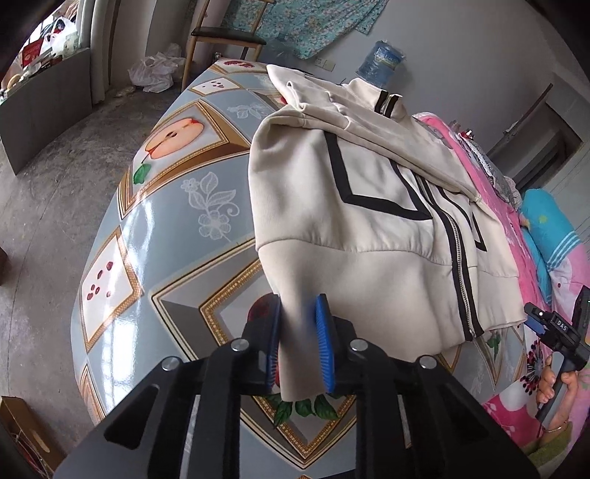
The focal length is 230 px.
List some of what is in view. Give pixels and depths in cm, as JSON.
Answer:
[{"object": "cream jacket", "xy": [353, 235], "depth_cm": 16.8}, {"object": "table", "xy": [173, 220], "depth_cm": 13.1}]

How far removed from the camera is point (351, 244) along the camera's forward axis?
0.163m

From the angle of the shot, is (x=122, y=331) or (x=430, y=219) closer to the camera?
(x=122, y=331)

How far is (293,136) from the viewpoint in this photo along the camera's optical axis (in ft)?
0.712

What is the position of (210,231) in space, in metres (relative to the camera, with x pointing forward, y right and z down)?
(0.136, -0.053, -0.011)

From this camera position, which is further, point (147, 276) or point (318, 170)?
point (318, 170)

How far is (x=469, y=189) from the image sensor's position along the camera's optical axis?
35.6 cm

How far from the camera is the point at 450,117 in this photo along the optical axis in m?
1.611

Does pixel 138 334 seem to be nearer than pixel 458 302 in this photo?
Yes

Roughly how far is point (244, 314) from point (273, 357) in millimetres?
47

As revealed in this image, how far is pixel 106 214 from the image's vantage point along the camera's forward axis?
147 mm

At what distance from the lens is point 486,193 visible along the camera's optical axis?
18.68 inches

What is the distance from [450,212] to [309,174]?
23.0cm

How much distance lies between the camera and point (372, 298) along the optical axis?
14.6cm

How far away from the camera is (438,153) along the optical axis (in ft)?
1.304

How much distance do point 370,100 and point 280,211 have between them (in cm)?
42.6

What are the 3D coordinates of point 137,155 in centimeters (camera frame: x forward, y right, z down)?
(18.0, -16.4, -9.7)

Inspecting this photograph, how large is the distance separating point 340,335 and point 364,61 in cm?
200.0
